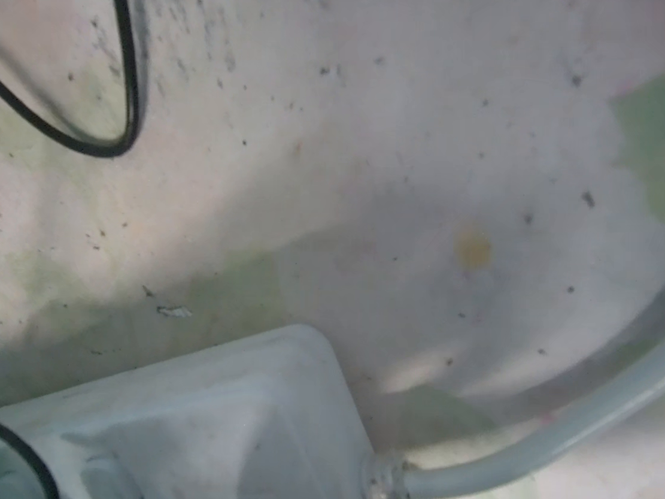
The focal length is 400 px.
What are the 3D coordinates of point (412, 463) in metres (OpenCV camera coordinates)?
(0.021, 0.054, 0.105)

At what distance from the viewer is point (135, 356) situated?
0.407ft

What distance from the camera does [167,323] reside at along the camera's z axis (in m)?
0.116

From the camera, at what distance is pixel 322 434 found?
0.274ft

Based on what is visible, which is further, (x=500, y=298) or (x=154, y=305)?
(x=154, y=305)

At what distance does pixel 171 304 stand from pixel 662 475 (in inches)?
4.97

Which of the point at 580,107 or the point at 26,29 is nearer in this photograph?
the point at 580,107

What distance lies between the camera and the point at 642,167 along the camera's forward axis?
0.076m

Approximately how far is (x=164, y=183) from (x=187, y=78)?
24mm

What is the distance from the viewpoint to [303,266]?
99 millimetres

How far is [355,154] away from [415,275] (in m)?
0.028

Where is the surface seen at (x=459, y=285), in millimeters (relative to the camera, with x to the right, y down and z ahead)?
(28, 8, 90)

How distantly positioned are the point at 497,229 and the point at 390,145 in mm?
27

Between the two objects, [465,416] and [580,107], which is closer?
[580,107]

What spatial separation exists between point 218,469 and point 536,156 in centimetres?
9.0

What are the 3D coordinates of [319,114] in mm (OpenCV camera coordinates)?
(-3, -26, 89)

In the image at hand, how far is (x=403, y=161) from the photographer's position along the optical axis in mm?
87

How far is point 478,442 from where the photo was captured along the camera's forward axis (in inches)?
3.87

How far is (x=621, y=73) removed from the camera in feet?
0.244

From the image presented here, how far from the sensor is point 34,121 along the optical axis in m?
0.108

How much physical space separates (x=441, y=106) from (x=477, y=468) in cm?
7.7
